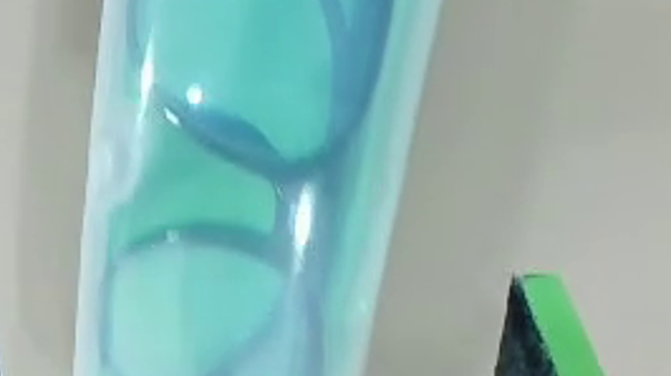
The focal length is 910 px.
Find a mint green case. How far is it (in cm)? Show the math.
Location: (266, 198)
Edges: (91, 121), (404, 162)
Size in the image = sqrt((404 - 91)^2 + (162 - 121)^2) = 316 px
Actual size: about 6.6 cm
Depth = focal length * actual size / size in the image = 910 * 6.6 / 316 = 19.0 cm
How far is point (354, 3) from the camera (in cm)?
17.7
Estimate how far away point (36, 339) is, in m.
0.20
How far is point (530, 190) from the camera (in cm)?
20.1
